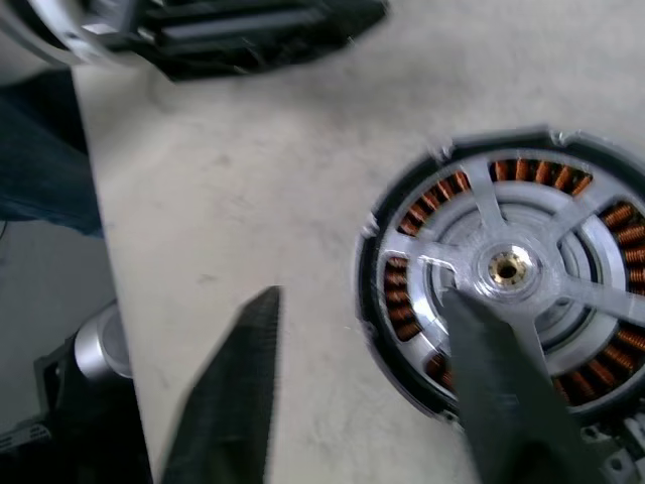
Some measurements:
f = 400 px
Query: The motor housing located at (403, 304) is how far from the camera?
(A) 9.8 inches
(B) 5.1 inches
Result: B
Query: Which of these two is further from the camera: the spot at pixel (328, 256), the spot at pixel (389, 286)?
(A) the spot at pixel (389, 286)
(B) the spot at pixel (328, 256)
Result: B
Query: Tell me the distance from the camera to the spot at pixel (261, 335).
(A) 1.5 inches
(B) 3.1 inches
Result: B
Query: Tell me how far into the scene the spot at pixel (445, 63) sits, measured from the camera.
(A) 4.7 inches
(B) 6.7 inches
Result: B
